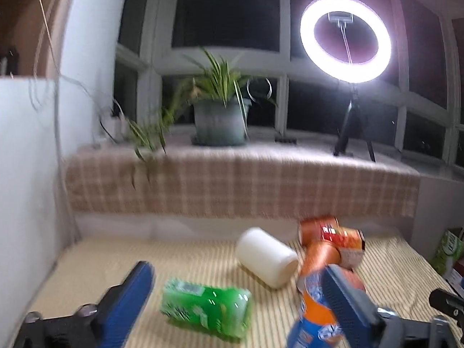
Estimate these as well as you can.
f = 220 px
### As a shutter curtain closes across the frame starting from the left, which is hidden last, the orange-and-blue cup at (313,330) or the green cup at (208,312)?
The orange-and-blue cup

### If a box is put right beside the orange-and-blue cup at (313,330) on its right-hand side in the picture, is it horizontally closer to the potted plant than the orange-and-blue cup at (313,330) is?
No

